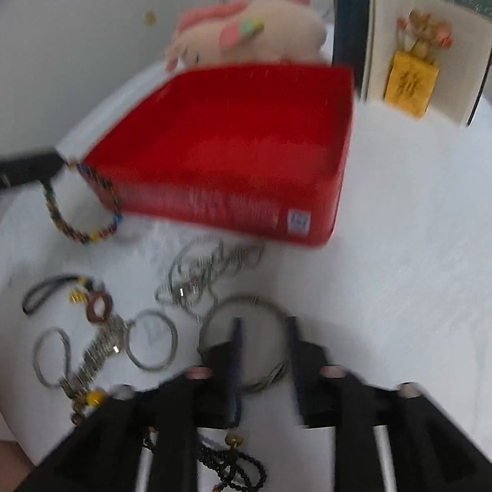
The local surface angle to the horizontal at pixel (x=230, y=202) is 89°.
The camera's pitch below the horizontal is 56°.
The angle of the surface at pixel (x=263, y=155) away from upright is 90°.
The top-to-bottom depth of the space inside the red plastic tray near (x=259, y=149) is 6.5 centimeters.
